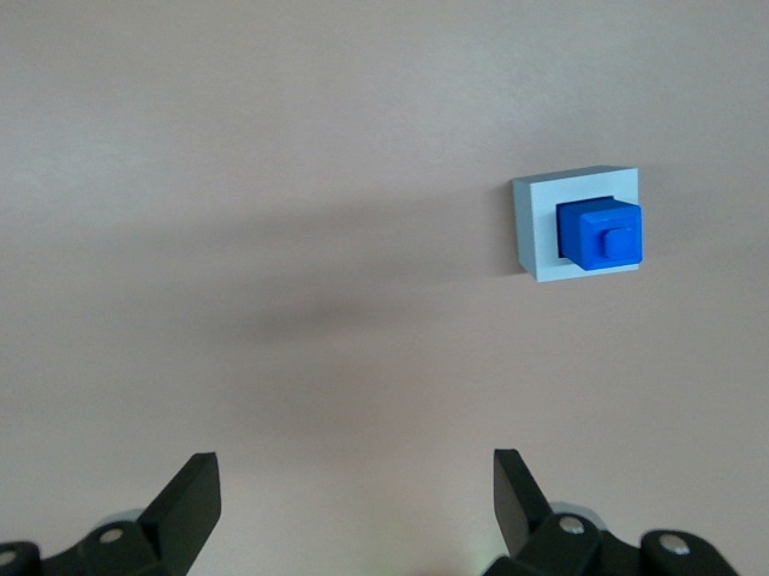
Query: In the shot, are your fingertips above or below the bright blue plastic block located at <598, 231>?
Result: below
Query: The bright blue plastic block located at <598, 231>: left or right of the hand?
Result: right
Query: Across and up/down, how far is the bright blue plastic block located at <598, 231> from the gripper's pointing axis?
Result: 6.6 inches to the right / 2.8 inches up
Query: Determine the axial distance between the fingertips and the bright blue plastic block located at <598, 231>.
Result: 8.2 inches
